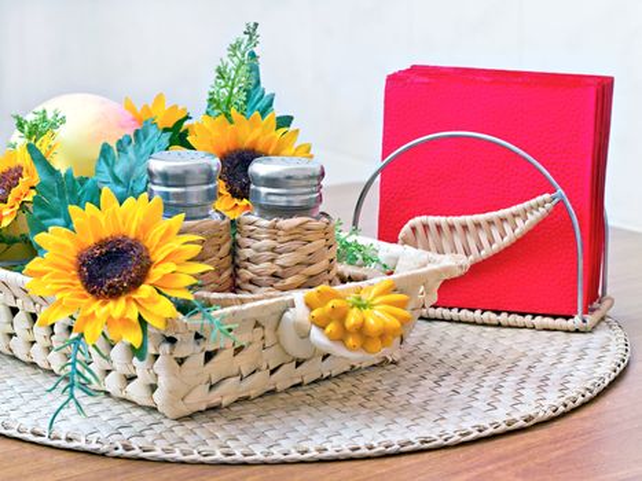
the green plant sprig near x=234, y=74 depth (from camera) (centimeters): 119.4
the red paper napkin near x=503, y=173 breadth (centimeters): 18.6
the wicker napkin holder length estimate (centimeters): 19.1
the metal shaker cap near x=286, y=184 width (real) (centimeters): 4.3
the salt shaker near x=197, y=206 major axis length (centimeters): 9.2
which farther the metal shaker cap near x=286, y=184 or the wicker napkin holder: wicker napkin holder
